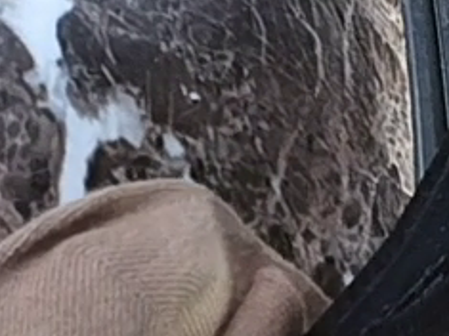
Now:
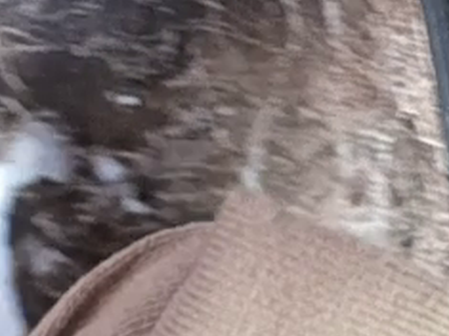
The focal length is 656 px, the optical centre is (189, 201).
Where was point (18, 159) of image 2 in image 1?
[106, 119]
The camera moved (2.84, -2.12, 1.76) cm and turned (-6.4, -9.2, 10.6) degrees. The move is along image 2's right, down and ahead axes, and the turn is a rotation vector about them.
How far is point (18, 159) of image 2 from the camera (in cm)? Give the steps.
Same point in image 1: (106, 119)
Lens distortion: small
Corrected for the turn = (106, 119) rotated by (6.4, 9.2, -10.6) degrees = (190, 52)
Shift in x = 190 - 18 = 172 px
Pixels from centre = 190 - 189 = 1 px
Depth = (focal length * move right - pixels from centre * move ahead) / shift = (656 * 2.84 - 1 * 1.76) / 172 = (1863.04 - 1.76) / 172 = 1861.28 / 172 = 10.8 cm
